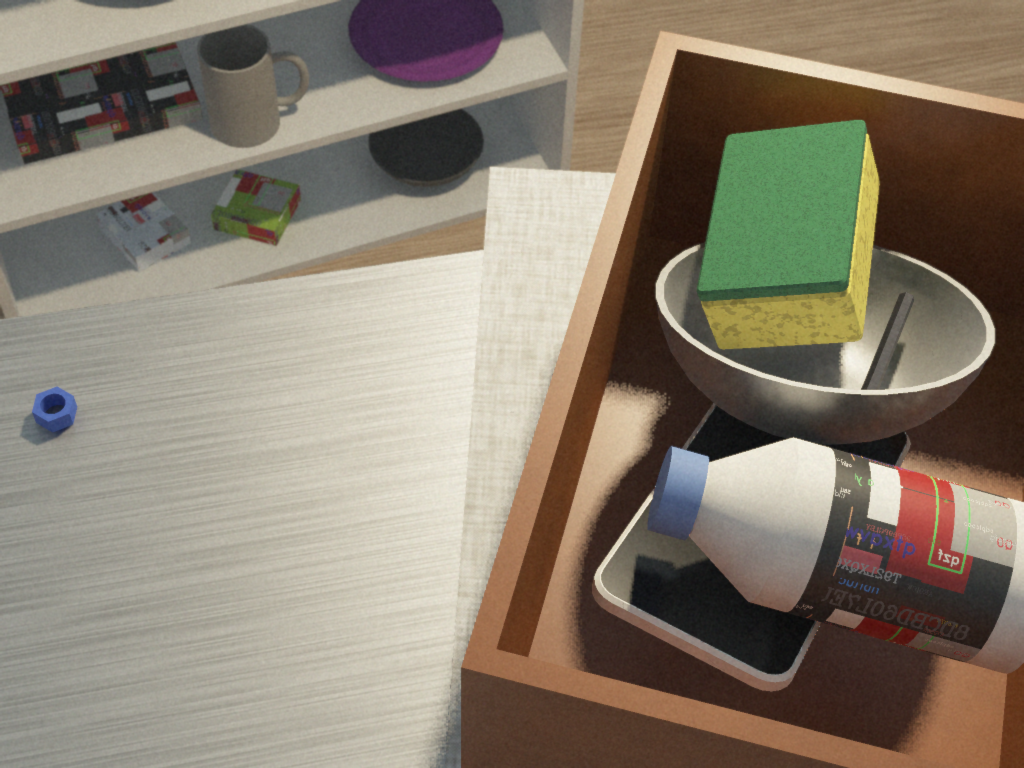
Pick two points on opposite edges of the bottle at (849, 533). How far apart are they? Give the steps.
Physical span ≈ 5.8 cm
Endpoints: (825, 623), (871, 459)
Span in the image = √((871 - 825)² + (623 - 459)²) = 170 px
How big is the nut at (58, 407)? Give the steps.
Physical span ≈ 1.8 cm
Endpoints: (34, 417), (75, 401)
Span in the image = √((75 - 34)² + (417 - 401)²) = 44 px
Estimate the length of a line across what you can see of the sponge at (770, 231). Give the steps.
Physical span ≈ 6.4 cm
Endpoints: (709, 225), (872, 243)
Span in the image = √((872 - 709)² + (243 - 225)²) = 164 px
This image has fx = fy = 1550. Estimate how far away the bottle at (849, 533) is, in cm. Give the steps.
Depth = focal length · physical span / span in the image = 1550 · 5.8 / 170 = 52.9 cm
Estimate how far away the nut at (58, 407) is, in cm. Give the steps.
Depth = focal length · physical span / span in the image = 1550 · 1.8 / 44 = 63.4 cm
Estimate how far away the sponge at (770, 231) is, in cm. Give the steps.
Depth = focal length · physical span / span in the image = 1550 · 6.4 / 164 = 60.5 cm
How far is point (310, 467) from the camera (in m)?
0.66
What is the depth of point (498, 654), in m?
0.48
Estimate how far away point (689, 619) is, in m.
0.53
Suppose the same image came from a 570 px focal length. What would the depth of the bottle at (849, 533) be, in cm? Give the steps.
Depth = focal length · physical span / span in the image = 570 · 5.8 / 170 = 19.4 cm
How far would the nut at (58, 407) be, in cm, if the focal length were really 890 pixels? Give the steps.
Depth = focal length · physical span / span in the image = 890 · 1.8 / 44 = 36.4 cm
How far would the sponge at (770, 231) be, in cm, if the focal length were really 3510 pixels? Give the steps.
Depth = focal length · physical span / span in the image = 3510 · 6.4 / 164 = 137.0 cm
